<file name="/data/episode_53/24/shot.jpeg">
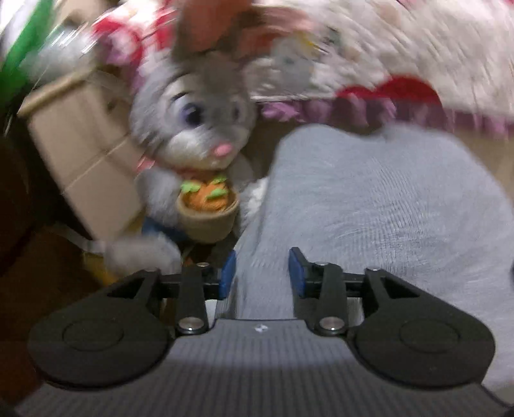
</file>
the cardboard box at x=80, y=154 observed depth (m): 0.331
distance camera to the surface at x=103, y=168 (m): 0.379
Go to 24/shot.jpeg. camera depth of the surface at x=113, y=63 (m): 0.324
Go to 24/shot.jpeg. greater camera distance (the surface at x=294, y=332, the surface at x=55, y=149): surface at x=55, y=149
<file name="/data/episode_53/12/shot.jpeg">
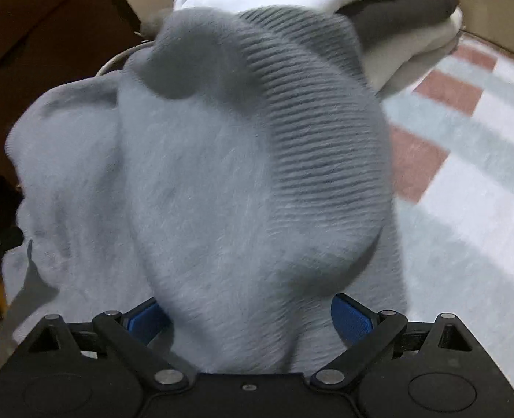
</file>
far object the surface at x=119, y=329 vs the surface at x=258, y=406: surface at x=119, y=329
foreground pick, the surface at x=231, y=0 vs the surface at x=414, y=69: surface at x=231, y=0
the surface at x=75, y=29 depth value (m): 0.295
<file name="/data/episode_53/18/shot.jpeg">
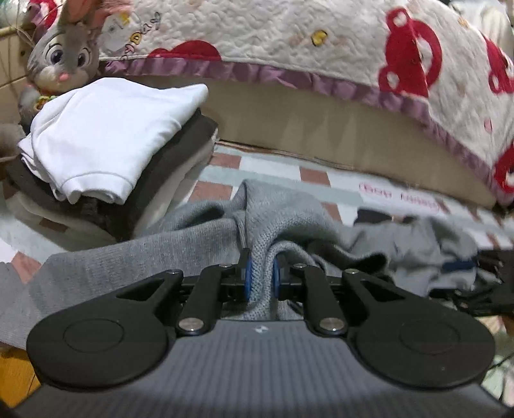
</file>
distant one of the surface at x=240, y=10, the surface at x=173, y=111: surface at x=240, y=10
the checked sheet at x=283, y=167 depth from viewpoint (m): 0.556
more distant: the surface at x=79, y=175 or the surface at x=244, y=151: surface at x=244, y=151
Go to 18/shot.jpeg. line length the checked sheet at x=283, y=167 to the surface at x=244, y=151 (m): 0.106
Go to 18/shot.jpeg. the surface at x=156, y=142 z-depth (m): 0.272
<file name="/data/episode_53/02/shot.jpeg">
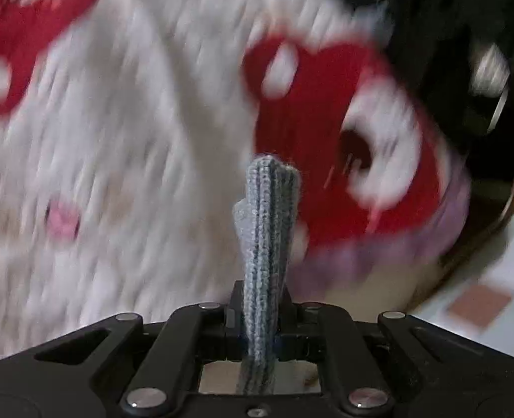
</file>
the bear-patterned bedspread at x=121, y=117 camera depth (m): 0.275
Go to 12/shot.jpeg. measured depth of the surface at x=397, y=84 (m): 0.236
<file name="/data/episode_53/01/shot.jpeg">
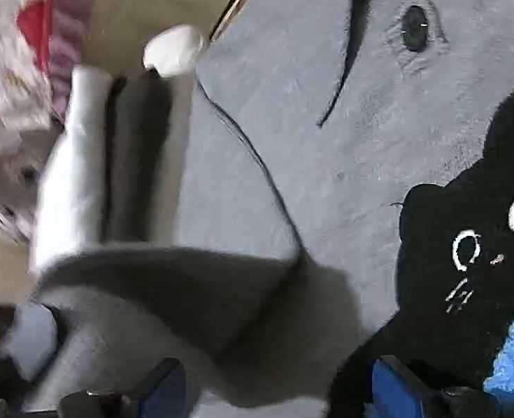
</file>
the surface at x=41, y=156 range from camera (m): 0.825
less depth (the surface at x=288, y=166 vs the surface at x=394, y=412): surface at x=394, y=412
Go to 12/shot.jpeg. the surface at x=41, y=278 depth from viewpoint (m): 0.183
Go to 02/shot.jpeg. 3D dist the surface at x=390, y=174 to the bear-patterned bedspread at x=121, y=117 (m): 0.237
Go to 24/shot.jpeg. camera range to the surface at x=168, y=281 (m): 0.088
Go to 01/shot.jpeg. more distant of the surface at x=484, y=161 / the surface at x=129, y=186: surface at x=129, y=186
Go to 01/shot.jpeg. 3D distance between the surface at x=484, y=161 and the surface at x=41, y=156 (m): 0.802
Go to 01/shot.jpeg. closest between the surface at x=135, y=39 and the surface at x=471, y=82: surface at x=471, y=82
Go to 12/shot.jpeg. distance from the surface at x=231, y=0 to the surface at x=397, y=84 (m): 0.184
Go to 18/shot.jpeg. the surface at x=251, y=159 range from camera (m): 0.561
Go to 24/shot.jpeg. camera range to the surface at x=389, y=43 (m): 0.291
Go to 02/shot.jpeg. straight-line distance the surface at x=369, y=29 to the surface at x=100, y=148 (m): 0.343
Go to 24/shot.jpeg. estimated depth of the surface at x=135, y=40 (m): 0.303
